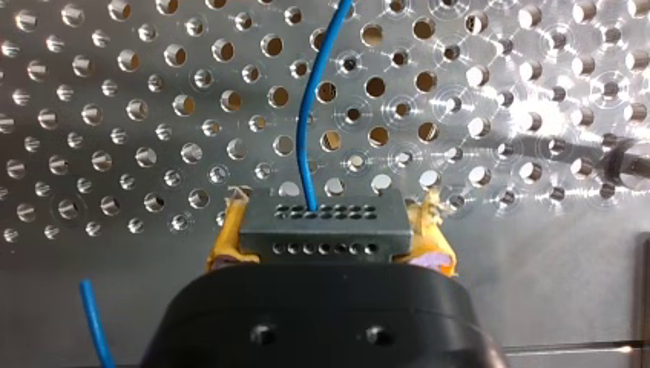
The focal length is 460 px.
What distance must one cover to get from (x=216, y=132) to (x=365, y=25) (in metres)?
0.075

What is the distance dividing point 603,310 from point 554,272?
0.091 ft

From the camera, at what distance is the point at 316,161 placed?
19.4cm

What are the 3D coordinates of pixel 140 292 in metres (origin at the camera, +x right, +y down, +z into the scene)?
(-0.085, 0.048, 0.213)

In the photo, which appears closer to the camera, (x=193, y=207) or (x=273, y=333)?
(x=273, y=333)

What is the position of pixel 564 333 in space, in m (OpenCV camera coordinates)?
(0.105, 0.063, 0.201)

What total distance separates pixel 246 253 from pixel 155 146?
10.2 cm

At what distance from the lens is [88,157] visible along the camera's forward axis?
0.201 m

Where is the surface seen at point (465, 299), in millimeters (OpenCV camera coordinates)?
(26, 20, 84)

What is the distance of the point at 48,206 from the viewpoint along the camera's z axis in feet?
0.681

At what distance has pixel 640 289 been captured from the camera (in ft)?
0.639

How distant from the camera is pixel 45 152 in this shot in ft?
0.663

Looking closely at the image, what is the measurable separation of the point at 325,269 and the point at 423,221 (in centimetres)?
4.8

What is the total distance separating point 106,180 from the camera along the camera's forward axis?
20.2 cm

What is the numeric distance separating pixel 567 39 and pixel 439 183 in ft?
0.239

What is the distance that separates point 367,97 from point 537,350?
5.27 inches

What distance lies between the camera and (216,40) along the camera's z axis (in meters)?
0.186

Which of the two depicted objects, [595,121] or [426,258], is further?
[595,121]

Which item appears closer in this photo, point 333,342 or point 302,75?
point 333,342

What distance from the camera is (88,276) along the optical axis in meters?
0.214

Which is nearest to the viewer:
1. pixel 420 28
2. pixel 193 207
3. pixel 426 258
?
pixel 426 258

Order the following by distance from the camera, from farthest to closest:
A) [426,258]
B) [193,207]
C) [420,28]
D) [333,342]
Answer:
[193,207] > [420,28] > [426,258] > [333,342]

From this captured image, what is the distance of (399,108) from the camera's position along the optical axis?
188 mm
